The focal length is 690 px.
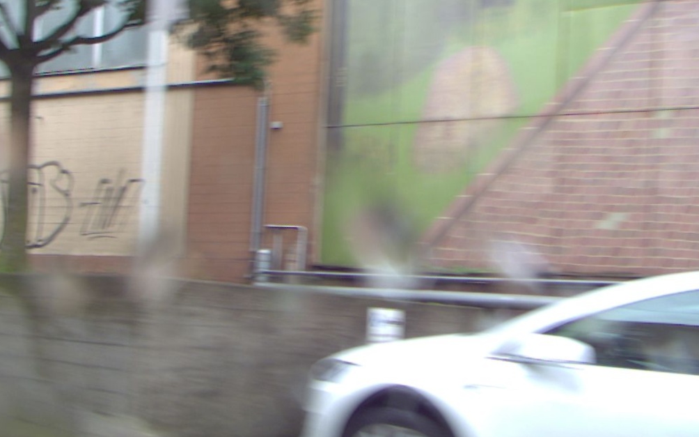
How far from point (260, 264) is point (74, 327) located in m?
6.69

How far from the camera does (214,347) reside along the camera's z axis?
4.66 meters

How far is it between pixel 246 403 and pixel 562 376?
2401 millimetres

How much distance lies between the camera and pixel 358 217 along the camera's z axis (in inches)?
446

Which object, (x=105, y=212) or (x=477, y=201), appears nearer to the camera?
(x=477, y=201)

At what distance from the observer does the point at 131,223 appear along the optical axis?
488 inches

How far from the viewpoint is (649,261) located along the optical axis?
32.2 feet

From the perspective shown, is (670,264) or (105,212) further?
(105,212)

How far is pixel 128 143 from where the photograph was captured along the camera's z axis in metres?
12.6

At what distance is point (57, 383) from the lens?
439 cm

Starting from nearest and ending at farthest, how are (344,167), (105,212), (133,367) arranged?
(133,367), (344,167), (105,212)

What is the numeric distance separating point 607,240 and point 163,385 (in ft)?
25.0

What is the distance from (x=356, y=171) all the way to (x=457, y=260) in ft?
7.14

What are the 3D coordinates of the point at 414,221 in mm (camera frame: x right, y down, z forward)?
(1018, 67, 10970)

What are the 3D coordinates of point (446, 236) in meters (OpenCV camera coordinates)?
(1.51, 0.28, 10.80)

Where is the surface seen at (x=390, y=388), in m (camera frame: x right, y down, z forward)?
(0.23, 0.93, 3.86)

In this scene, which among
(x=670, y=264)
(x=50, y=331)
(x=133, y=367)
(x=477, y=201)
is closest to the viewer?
(x=133, y=367)

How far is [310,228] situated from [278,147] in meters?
1.47

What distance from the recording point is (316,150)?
37.5 feet

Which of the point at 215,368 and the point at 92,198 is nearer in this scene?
the point at 215,368

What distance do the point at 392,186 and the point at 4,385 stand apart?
7.38 metres

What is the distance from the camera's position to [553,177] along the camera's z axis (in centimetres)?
1040

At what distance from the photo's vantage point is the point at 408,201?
36.3 feet
